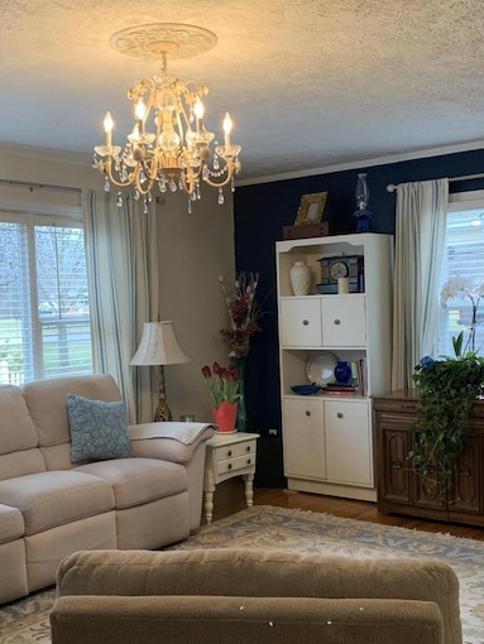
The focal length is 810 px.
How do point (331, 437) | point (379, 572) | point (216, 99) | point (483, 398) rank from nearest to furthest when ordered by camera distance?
1. point (379, 572)
2. point (216, 99)
3. point (483, 398)
4. point (331, 437)

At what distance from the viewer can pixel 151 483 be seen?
467cm

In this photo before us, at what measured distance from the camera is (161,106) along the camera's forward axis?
11.0 ft

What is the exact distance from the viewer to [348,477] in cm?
583

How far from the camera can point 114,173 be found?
5.55m

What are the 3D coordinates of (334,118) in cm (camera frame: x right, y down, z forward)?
(52, -115, 466)

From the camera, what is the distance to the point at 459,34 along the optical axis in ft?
10.7

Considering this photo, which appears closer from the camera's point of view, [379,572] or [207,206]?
[379,572]

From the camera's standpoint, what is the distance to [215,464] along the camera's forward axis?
535 centimetres

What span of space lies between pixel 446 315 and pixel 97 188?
8.57 ft

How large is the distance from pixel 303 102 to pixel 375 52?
2.79 ft

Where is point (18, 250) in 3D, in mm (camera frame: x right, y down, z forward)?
(-1456, -461, 5321)

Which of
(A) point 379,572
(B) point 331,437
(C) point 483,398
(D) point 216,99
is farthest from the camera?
(B) point 331,437

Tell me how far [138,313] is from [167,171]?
8.70 feet

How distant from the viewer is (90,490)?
4363 mm

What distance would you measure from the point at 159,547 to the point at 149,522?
0.24 m

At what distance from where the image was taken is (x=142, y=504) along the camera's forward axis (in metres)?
4.63

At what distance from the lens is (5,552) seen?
3920mm

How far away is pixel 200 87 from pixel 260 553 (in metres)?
2.22

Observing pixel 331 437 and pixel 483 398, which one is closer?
pixel 483 398

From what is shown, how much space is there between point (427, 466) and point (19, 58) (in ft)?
11.1

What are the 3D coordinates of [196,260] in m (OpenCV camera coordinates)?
(-0.37, -0.49, 6.57)
